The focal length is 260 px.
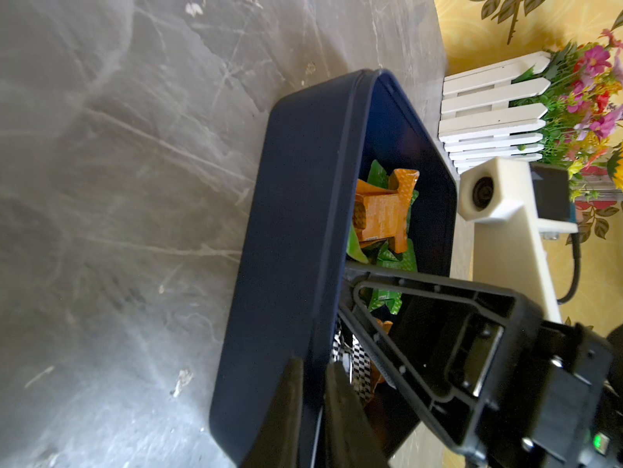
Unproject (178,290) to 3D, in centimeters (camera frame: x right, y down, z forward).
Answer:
(-5.7, 2.3, 11.2)

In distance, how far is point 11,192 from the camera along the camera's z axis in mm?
73

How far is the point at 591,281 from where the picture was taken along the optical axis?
597 mm

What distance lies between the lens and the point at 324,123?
0.372 ft

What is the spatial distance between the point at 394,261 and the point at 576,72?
312 mm

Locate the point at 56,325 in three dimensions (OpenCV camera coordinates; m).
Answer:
(-0.082, 0.027, 0.083)

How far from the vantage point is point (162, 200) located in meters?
0.104

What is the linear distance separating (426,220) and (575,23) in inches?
14.69

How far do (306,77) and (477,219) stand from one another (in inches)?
5.37

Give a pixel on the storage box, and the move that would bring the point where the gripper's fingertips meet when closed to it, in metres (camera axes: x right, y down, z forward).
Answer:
(298, 203), offset (-0.005, -0.061, 0.018)

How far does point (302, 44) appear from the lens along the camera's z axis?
157 mm

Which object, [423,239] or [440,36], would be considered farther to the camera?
[440,36]

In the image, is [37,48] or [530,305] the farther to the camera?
[530,305]

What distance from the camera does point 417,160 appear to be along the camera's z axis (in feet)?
0.652

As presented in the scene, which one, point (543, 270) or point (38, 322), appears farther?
point (543, 270)

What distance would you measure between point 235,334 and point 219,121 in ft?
0.309

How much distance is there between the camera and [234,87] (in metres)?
0.124

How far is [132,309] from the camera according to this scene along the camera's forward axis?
0.326 ft
